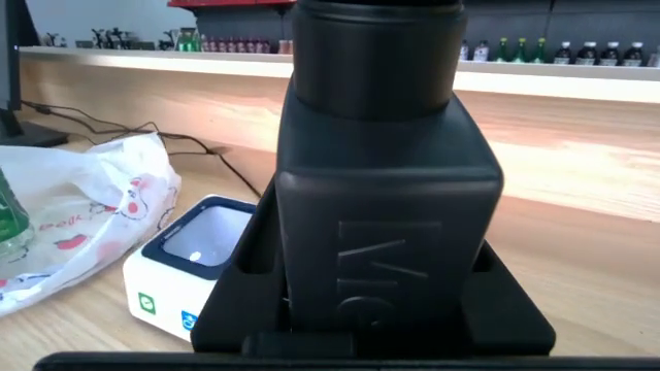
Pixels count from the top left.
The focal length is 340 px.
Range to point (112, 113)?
814 millimeters
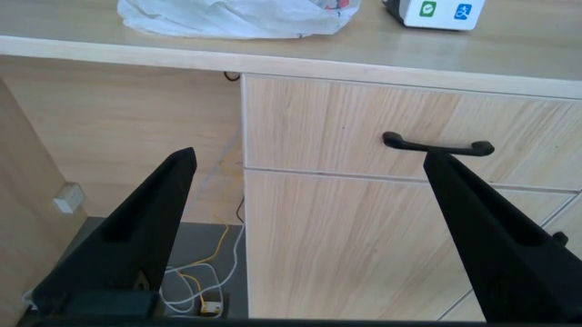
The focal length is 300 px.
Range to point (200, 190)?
1139 millimeters
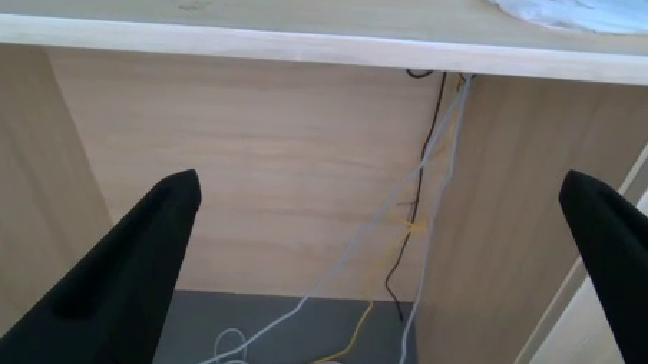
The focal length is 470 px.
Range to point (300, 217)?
1069 millimeters
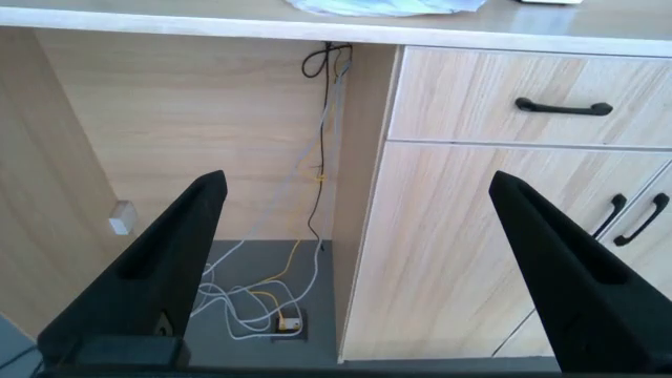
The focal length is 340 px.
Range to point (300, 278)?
1240 millimeters
